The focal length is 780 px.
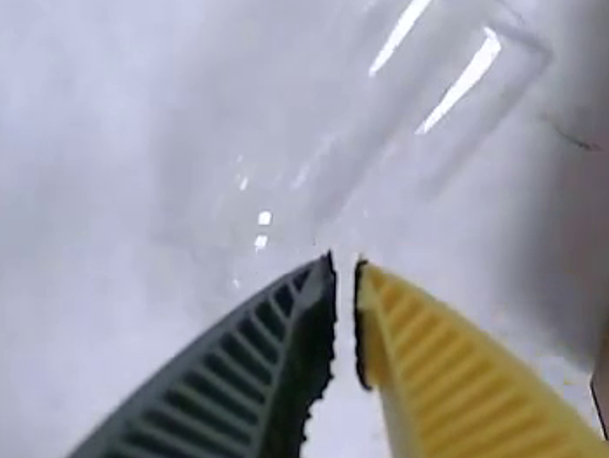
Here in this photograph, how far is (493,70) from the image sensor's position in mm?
183

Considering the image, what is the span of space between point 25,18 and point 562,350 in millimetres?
163

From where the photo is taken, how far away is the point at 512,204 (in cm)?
19.8

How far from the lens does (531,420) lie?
96 millimetres

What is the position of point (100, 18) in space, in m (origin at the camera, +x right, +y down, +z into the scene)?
(-0.047, -0.049, 0.187)

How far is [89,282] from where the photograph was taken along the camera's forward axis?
0.222 meters

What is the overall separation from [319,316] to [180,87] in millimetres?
93

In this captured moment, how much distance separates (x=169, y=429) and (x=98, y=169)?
0.400 ft

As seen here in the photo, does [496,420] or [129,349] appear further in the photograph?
[129,349]

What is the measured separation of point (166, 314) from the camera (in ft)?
0.735

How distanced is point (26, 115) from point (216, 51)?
50 millimetres

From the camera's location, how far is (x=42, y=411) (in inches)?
9.57

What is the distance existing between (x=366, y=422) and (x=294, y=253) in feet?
0.192

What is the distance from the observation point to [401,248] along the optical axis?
208 mm

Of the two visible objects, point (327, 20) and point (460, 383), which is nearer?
point (460, 383)

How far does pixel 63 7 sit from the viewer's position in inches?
7.37

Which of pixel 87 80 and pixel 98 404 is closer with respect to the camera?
pixel 87 80

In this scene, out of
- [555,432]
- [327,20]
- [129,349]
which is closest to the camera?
[555,432]

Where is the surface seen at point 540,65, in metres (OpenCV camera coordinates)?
(0.056, -0.039, 0.181)

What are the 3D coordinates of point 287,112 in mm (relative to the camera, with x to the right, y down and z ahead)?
(-4, -29, 193)

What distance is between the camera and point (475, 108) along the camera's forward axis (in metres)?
0.188

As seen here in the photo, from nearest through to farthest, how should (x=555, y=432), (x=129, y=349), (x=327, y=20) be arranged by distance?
1. (x=555, y=432)
2. (x=327, y=20)
3. (x=129, y=349)
